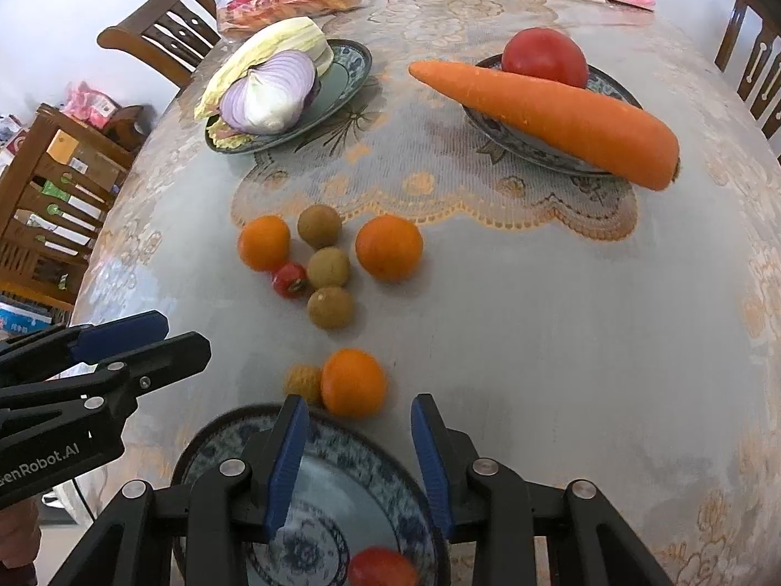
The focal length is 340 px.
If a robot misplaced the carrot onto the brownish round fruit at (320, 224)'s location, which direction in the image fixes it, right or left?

right

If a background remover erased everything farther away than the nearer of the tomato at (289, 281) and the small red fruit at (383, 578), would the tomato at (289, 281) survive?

no

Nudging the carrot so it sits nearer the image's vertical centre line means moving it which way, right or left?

left

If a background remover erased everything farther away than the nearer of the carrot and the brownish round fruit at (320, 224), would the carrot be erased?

no

